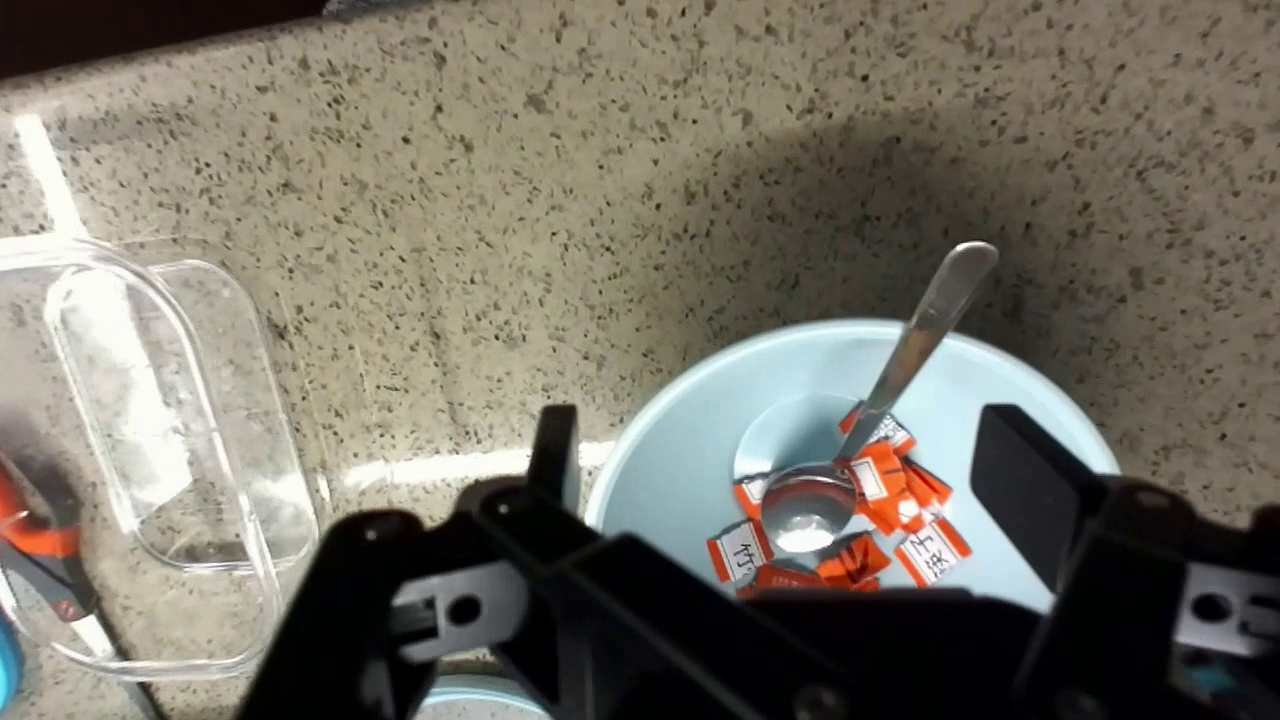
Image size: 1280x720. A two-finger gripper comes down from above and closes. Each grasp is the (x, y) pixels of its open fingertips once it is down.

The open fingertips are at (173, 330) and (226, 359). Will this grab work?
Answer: Yes

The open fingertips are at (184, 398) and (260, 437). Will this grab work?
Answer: No

